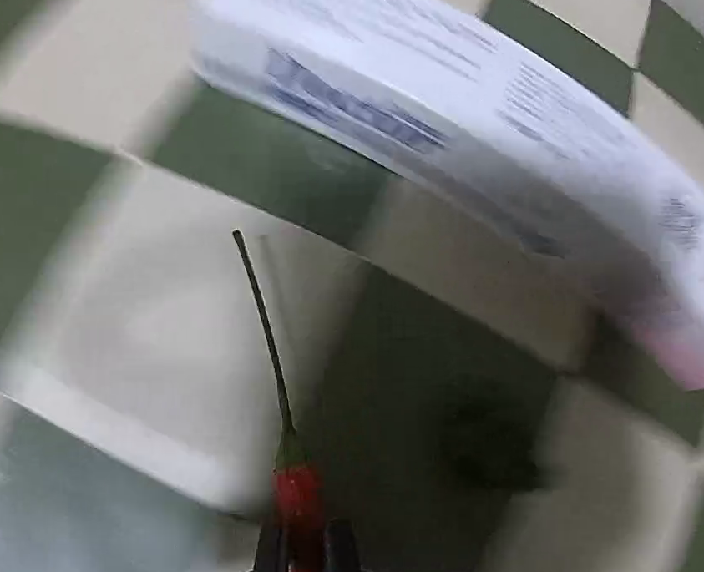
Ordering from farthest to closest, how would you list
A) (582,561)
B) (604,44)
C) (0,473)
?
1. (604,44)
2. (582,561)
3. (0,473)

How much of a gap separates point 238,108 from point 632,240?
0.129 meters

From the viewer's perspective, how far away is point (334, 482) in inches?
5.22

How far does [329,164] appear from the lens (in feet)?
0.527

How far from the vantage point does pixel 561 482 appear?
0.144 m

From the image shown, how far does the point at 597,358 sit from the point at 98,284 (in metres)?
0.159

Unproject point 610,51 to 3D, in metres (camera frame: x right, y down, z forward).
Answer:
(0.125, -0.121, 0.210)

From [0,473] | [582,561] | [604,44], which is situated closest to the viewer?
[0,473]

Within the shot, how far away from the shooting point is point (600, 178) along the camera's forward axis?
0.143 meters

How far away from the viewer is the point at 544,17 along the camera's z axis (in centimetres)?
20.7

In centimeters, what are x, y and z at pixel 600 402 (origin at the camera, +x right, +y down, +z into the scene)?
(8.4, 3.5, 15.5)

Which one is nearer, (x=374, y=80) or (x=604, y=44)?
(x=374, y=80)

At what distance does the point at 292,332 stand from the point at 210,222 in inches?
1.63

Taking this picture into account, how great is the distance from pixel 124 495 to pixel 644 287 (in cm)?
16.9

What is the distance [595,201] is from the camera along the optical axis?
14.0 centimetres

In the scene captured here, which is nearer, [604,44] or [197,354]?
[197,354]

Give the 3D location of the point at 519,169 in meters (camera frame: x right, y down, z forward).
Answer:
(0.048, -0.035, 0.141)

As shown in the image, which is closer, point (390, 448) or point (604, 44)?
point (390, 448)

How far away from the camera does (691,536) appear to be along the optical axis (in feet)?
0.487

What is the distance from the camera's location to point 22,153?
14.6cm

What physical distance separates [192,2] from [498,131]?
0.127 m

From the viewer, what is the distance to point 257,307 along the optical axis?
143 millimetres

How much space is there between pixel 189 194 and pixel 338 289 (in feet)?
0.176
